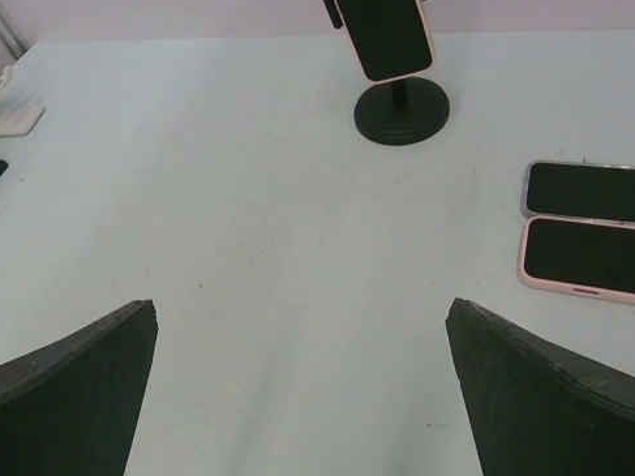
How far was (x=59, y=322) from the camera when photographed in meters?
0.521

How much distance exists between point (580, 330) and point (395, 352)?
0.149 metres

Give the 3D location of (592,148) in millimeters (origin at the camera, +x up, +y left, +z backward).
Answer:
(92, -281, -526)

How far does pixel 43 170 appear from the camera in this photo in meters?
0.690

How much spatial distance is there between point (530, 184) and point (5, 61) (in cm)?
95.0

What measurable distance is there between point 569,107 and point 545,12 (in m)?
0.160

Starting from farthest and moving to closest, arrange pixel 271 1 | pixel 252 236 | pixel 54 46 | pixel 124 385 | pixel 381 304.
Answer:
pixel 54 46, pixel 271 1, pixel 252 236, pixel 381 304, pixel 124 385

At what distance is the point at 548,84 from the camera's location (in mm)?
599

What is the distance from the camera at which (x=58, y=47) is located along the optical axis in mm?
914

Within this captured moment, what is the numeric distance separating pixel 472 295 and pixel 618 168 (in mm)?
197

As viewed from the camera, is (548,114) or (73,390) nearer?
(73,390)

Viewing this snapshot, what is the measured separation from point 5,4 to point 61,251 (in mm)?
586

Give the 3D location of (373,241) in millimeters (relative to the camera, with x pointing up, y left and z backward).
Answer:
(-4, -55, -507)

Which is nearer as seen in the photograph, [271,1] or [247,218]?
[247,218]

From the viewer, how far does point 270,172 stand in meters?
0.598

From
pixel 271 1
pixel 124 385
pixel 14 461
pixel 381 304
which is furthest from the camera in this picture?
pixel 271 1

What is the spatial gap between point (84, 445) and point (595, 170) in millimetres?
519

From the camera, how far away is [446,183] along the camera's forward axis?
535mm

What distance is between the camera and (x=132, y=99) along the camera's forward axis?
29.80 inches

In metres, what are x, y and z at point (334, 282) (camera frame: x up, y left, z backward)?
(-0.042, -0.016, -0.487)

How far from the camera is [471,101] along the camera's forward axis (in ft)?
1.993

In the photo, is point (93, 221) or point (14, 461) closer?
point (14, 461)

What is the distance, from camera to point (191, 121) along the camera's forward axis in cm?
69.2
